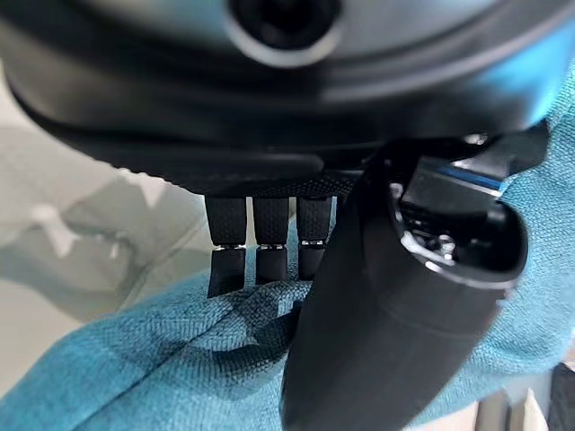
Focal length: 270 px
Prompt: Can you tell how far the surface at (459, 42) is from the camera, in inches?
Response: 1.8 in

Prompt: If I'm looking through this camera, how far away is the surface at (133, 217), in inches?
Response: 10.1 in

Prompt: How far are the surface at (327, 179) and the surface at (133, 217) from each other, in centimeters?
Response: 24.1 cm

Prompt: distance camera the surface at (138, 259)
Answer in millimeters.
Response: 271 mm

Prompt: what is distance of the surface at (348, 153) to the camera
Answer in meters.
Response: 0.065 m

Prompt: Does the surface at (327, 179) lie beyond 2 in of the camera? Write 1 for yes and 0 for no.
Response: 1

